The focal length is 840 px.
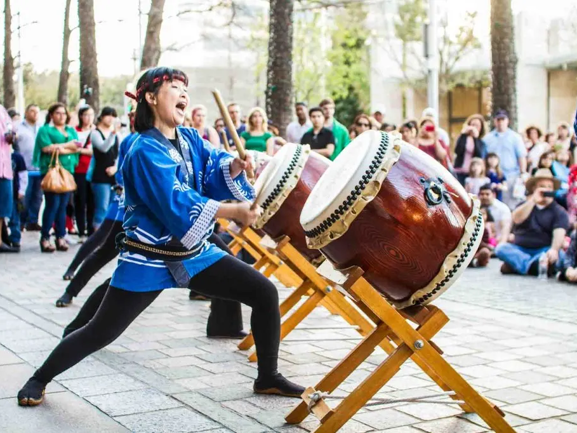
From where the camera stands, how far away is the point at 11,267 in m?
9.37

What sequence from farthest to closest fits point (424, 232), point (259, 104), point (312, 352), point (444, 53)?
point (259, 104), point (444, 53), point (312, 352), point (424, 232)

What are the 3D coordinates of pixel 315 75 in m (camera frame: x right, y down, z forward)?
(1.27, -6.70, 39.67)

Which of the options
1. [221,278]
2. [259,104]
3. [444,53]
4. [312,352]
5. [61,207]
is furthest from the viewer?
[259,104]

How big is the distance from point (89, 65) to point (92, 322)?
511 inches

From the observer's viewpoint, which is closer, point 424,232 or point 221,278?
point 424,232

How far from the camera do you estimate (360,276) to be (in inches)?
136

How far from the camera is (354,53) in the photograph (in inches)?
1569

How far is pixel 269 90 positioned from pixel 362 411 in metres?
8.68

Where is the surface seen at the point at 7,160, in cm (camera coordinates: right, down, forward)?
(-355, -71, 1066)

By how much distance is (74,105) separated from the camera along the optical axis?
127ft

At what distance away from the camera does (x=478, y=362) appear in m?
4.98

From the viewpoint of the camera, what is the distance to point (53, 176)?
35.8 feet

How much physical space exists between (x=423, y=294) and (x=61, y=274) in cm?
607

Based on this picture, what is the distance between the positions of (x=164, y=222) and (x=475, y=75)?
32.9 m

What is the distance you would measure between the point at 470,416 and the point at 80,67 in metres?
13.8

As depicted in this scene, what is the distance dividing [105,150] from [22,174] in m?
2.79

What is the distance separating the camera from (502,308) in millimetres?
6939

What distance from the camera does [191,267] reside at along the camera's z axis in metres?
3.95

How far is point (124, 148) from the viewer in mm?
5410

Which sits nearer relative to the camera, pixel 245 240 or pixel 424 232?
pixel 424 232

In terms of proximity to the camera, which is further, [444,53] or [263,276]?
[444,53]

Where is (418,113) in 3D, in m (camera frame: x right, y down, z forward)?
(5.91, -4.68, 37.87)
